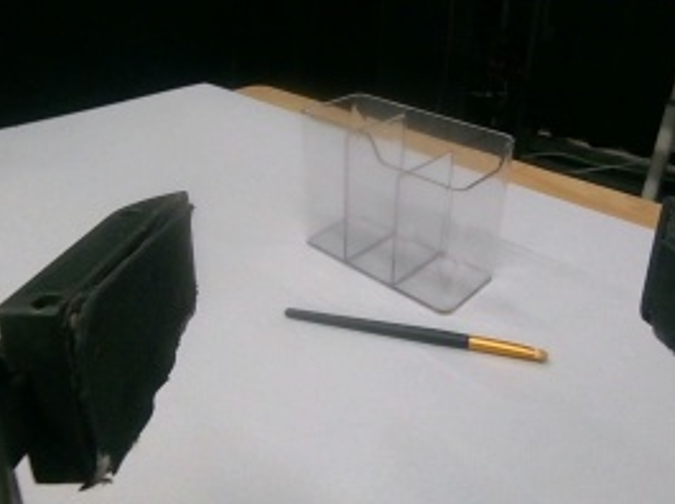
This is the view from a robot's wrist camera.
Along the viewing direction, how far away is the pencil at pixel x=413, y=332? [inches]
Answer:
12.6 in
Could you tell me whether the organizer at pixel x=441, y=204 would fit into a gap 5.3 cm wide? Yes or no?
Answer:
No
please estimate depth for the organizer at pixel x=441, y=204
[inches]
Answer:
12.2 in
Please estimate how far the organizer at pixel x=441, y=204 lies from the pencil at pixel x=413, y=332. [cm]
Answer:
7.6 cm
